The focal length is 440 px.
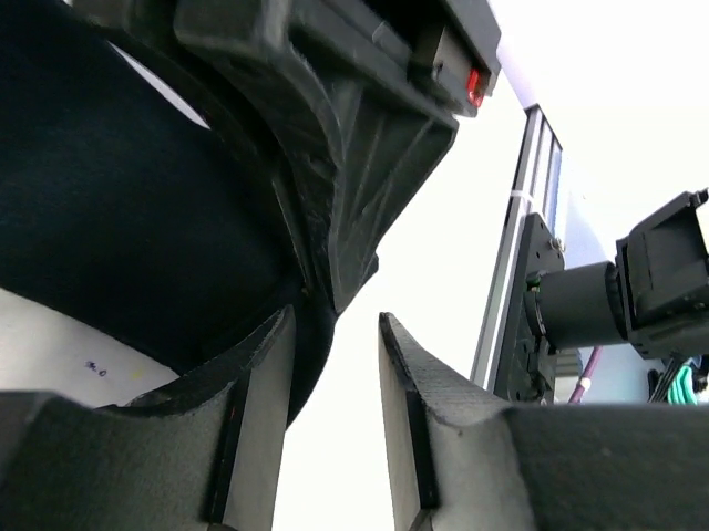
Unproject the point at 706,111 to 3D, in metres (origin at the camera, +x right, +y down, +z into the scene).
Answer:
(0.383, -0.170, 0.465)

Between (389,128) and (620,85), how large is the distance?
1.575ft

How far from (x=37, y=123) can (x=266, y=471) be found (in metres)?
0.120

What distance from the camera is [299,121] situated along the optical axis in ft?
0.298

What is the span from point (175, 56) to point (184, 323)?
0.089 m

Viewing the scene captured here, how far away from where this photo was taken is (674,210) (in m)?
0.266

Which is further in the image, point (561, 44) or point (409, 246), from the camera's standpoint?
point (561, 44)

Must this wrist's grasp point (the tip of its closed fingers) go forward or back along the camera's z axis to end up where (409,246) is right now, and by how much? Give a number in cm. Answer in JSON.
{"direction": "forward", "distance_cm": 11.1}

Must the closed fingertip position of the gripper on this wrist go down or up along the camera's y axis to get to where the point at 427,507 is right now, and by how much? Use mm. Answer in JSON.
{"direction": "down", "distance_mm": 18}

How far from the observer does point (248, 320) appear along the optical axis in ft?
0.535

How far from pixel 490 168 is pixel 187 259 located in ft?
0.986

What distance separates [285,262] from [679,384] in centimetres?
63.8

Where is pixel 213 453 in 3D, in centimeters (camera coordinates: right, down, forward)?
(-2.1, 2.8, 6.6)

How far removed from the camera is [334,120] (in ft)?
0.292

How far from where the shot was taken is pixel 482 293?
0.315m

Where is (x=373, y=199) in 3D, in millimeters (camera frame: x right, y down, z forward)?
(7, -22, 139)

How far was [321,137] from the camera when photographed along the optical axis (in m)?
0.094

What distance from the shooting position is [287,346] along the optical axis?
0.436 feet

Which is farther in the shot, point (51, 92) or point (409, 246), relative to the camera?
point (409, 246)

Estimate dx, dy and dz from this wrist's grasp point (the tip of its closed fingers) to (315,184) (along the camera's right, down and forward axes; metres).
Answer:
(-0.004, -0.040, -0.036)

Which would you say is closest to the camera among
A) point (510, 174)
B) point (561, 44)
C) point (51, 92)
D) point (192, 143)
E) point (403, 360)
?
point (403, 360)

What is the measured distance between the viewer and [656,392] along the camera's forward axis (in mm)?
577

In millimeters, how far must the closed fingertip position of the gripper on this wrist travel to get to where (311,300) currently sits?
21

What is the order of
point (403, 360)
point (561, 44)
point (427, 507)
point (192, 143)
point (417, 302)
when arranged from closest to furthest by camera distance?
point (427, 507)
point (403, 360)
point (192, 143)
point (417, 302)
point (561, 44)

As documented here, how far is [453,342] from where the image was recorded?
272 mm

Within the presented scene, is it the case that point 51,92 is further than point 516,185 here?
No

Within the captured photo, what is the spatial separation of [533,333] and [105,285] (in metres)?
0.296
